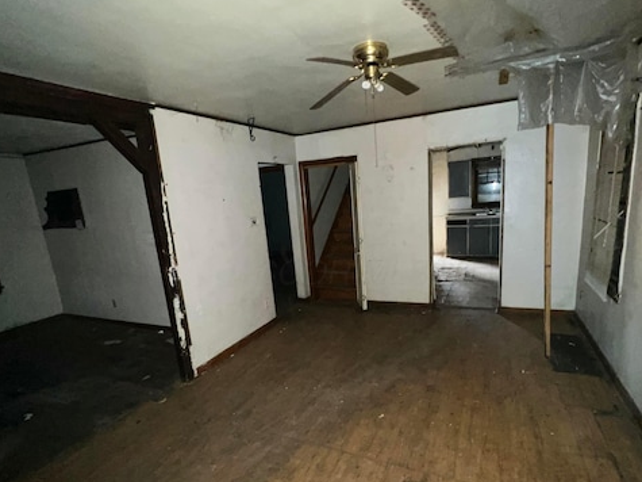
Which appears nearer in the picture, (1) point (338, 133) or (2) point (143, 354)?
(2) point (143, 354)

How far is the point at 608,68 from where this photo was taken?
2.10 meters

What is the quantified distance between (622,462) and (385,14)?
8.81 feet

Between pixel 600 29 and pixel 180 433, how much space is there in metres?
3.47

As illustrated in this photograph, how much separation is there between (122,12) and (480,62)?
184 cm

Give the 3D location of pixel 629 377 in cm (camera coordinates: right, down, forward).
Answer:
(213, 94, 200)

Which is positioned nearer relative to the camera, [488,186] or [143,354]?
[143,354]

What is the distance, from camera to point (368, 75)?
2022 millimetres

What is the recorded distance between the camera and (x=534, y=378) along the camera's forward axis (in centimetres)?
242

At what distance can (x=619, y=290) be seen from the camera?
7.30ft

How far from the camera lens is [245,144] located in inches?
151

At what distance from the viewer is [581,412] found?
1982 mm

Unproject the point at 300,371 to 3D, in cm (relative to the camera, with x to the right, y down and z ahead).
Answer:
(-17, 123, 294)

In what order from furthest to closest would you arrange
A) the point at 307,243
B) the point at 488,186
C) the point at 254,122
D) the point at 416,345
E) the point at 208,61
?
the point at 488,186, the point at 307,243, the point at 254,122, the point at 416,345, the point at 208,61

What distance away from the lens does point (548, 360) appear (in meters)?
2.65

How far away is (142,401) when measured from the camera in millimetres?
2721

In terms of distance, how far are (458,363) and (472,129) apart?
2618mm

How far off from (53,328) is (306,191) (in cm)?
414

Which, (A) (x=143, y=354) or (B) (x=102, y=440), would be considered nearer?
(B) (x=102, y=440)

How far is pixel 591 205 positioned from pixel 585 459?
2454 millimetres

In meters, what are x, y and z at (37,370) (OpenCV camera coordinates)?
(-3.00, 1.40, 3.55)

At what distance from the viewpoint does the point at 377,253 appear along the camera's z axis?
4.40 meters

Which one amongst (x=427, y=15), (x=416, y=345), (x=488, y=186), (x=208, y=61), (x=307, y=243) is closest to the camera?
(x=427, y=15)
